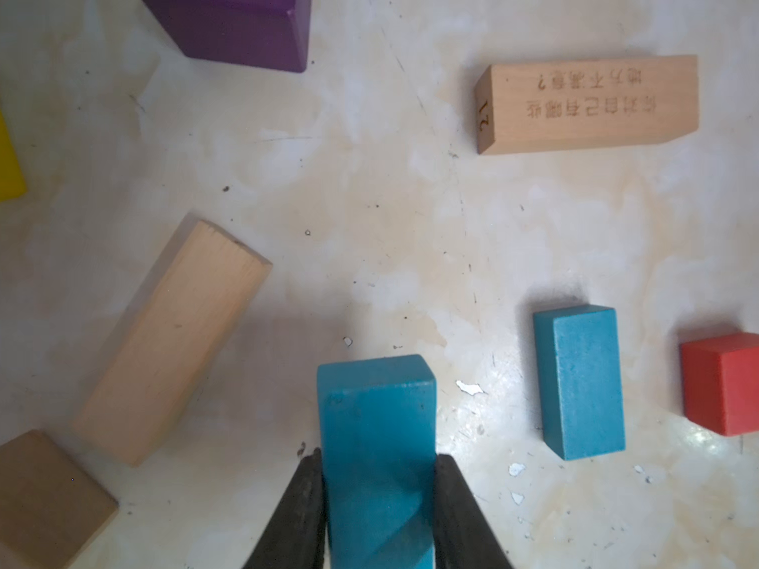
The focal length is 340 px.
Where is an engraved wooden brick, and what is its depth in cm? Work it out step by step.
Location: (587, 103)
Endpoints: (476, 110), (699, 98)
Span in the image = √((699 − 476)² + (110 − 98)²) = 223 px
Physical span ≈ 7.7 cm
Depth = focal length × physical span / span in the image = 340 × 7.7 / 223 = 11.7 cm
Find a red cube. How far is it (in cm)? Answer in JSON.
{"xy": [737, 384], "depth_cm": 12.2}
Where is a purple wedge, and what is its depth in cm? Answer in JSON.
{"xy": [242, 30], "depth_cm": 9.6}
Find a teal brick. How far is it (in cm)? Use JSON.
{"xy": [378, 411], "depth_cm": 7.7}
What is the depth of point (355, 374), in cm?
8.3
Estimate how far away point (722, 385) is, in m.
0.122
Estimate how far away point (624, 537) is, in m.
0.136
